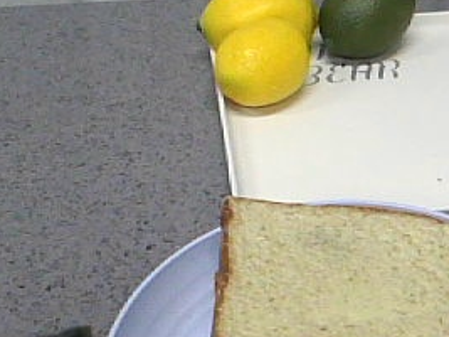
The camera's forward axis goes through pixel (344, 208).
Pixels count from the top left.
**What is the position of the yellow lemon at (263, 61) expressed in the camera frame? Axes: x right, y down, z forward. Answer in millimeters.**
-54, -98, 552

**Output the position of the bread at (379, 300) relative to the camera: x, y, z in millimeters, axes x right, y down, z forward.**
15, 39, 347

